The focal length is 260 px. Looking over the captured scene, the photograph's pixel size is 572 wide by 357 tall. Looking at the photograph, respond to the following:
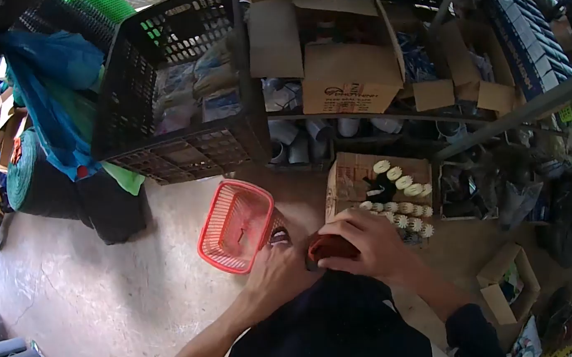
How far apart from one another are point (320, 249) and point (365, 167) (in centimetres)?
86.4

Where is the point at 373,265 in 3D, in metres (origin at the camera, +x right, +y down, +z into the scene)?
(0.123, 0.122, 0.329)

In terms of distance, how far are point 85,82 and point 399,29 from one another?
34.48 inches

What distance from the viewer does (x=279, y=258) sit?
1.112ft

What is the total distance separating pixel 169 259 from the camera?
1.452 metres

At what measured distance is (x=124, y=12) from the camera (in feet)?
3.544

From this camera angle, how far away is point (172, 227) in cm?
147.3

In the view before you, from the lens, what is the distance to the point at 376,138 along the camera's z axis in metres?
1.116

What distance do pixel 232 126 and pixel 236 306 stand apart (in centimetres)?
38.8

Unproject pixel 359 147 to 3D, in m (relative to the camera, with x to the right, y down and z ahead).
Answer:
(0.340, -0.143, 1.131)

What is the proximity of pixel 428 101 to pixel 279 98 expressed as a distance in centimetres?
43.7

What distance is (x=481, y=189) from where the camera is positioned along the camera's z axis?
112.3 centimetres

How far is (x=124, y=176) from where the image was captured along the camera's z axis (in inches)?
19.85

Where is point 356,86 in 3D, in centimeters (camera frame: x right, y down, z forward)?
(15.8, -20.3, 52.2)

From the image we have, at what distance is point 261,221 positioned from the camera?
1461 mm

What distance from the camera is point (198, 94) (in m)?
0.648

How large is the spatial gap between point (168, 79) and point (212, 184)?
0.865 metres

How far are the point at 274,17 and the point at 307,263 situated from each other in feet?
1.902
